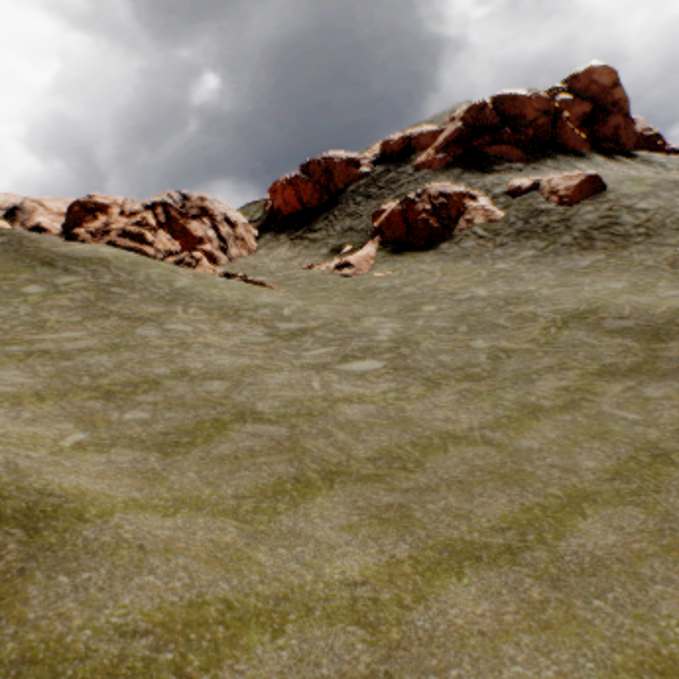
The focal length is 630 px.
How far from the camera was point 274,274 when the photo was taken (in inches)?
1394

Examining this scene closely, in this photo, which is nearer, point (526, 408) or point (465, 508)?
point (465, 508)

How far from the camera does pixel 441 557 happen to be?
9.73 meters

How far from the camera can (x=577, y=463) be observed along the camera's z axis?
42.5 ft

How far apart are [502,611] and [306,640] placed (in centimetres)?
281

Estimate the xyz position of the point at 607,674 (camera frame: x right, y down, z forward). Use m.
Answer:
(3.19, 4.00, 7.44)

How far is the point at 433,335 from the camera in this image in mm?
21870

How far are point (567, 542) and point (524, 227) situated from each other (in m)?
25.2

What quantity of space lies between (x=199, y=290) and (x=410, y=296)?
8941mm

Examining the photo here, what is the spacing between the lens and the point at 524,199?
3522 centimetres

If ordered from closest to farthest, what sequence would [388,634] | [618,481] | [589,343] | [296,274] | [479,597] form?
[388,634], [479,597], [618,481], [589,343], [296,274]

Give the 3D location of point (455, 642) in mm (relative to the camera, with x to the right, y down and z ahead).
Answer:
(1446, 3798, 7739)

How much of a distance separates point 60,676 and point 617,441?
11.7m

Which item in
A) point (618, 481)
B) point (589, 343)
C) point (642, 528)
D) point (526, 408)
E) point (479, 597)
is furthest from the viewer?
point (589, 343)

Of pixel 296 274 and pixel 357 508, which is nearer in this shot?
pixel 357 508

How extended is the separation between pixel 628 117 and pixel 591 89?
362 centimetres

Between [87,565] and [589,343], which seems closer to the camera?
[87,565]

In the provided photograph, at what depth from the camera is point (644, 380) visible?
55.0 ft

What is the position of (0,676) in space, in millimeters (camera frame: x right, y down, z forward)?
(-3596, 3580, 6371)

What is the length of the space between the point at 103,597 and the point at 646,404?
13.0 metres

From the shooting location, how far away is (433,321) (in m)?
23.5

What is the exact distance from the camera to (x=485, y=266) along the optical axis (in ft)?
99.7

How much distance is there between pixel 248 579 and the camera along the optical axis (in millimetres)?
8601
